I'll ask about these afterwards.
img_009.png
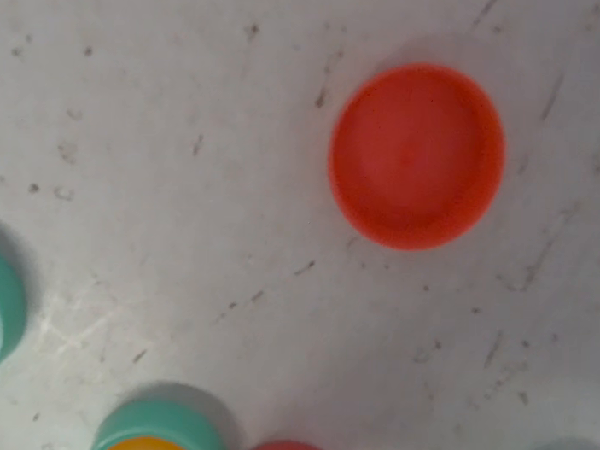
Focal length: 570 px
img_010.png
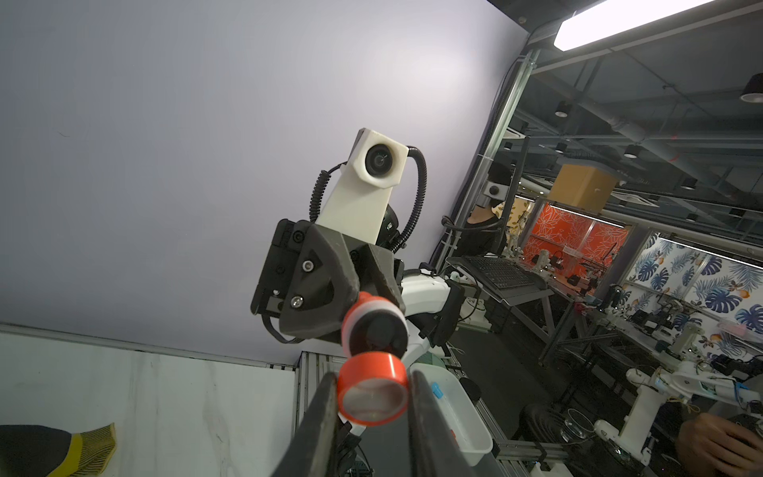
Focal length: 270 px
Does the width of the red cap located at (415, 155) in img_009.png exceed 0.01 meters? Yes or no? Yes
